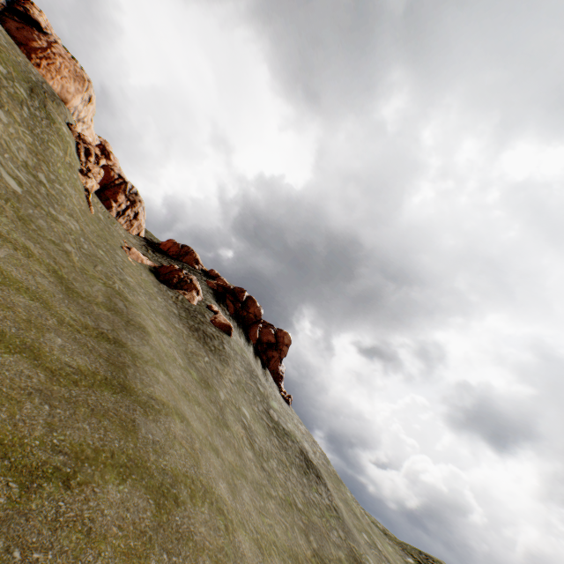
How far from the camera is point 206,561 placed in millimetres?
6918

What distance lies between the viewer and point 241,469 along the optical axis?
14.6 meters

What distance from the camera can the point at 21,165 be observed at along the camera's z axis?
56.3 ft

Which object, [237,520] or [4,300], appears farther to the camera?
[237,520]

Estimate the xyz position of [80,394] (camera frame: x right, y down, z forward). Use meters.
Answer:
(-5.56, 3.10, 7.79)

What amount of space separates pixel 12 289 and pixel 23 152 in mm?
14760

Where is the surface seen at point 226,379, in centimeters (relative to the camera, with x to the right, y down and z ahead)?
(-461, 816, 2362)

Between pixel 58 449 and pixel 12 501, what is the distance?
52.6 inches

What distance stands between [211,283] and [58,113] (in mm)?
24243

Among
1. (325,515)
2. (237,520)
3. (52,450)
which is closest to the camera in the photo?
(52,450)

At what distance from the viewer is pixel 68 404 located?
7.19 meters

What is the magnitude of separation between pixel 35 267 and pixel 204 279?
3059 centimetres

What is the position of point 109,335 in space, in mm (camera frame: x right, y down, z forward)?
(-7336, 2270, 12008)

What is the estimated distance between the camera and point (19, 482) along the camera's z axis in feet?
16.4

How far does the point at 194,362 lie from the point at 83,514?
15271 millimetres

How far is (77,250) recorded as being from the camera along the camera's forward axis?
16.7 metres

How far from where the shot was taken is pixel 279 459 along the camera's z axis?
21.5 m

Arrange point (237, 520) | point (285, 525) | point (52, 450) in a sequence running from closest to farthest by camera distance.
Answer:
point (52, 450)
point (237, 520)
point (285, 525)

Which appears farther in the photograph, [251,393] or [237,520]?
[251,393]

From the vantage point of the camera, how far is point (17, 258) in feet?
34.9

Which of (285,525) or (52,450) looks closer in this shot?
(52,450)

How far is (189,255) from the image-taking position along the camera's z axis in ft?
150

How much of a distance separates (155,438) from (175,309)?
19559mm
